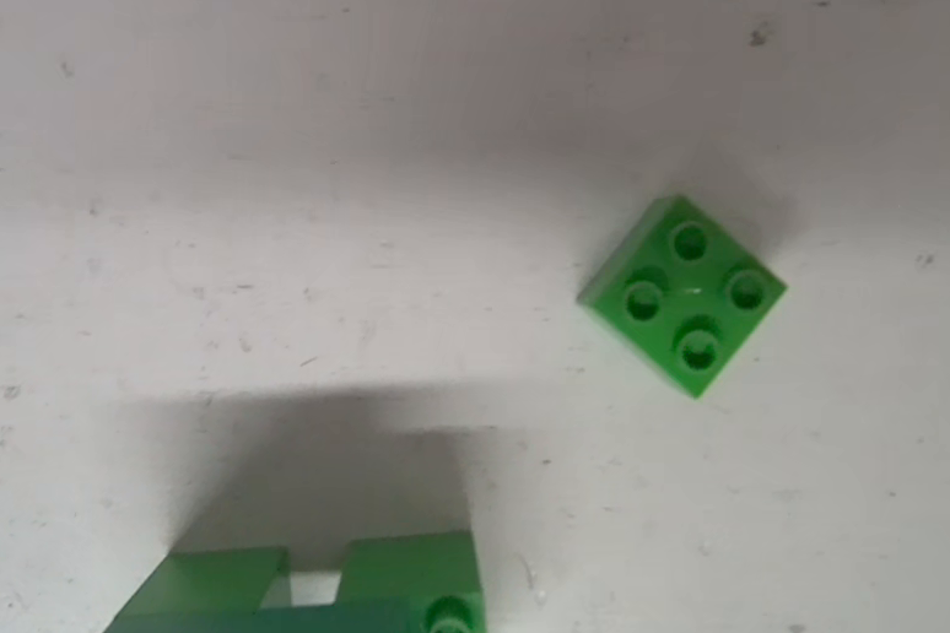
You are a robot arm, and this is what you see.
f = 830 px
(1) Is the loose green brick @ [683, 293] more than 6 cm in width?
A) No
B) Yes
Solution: A
